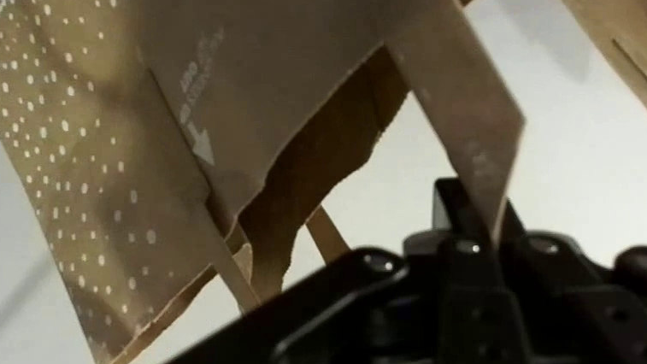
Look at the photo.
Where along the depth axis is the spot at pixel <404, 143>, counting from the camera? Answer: approximately 70.5 cm
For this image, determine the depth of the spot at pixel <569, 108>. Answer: approximately 74.4 cm
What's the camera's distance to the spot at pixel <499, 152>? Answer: approximately 13.4 cm
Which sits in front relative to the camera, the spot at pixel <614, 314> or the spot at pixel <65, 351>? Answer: the spot at pixel <614, 314>
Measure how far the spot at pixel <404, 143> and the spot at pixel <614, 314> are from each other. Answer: approximately 61.4 cm
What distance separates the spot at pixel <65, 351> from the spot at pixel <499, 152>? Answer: approximately 52.0 cm
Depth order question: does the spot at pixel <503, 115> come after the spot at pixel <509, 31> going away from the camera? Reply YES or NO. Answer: NO
